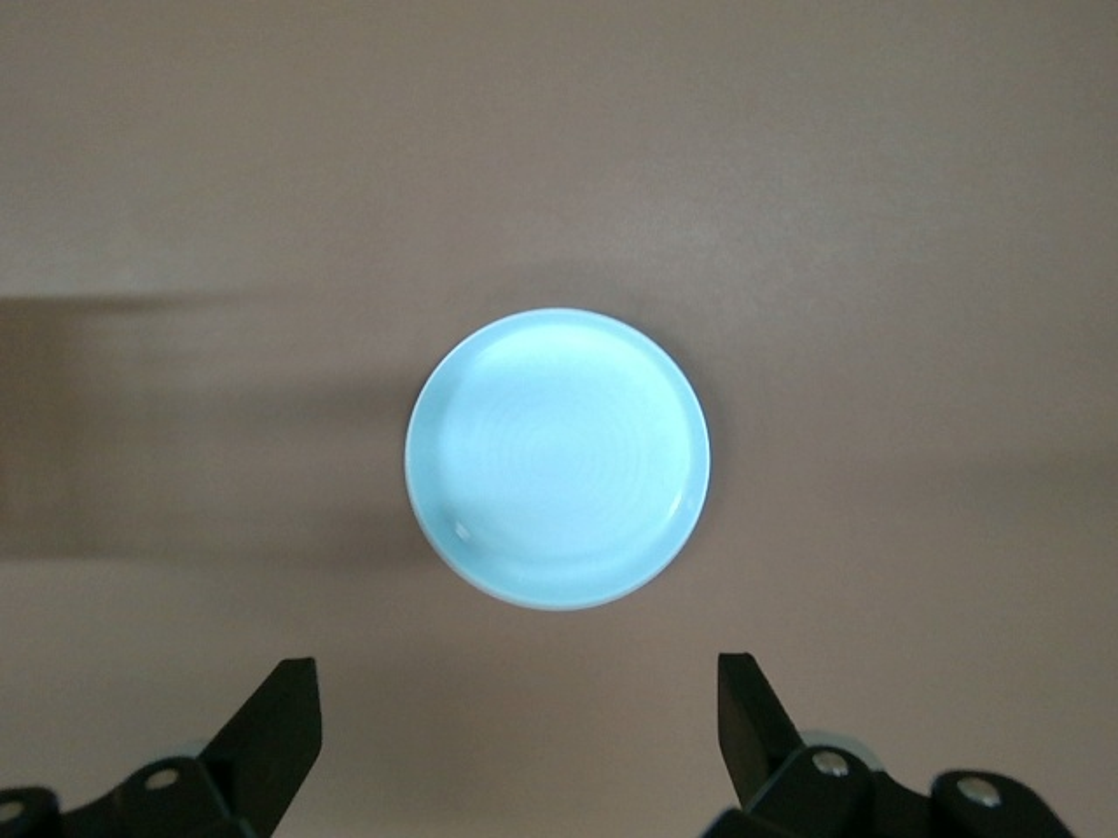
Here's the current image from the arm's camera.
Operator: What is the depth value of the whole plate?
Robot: 42.0 cm
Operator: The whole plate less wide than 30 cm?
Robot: yep
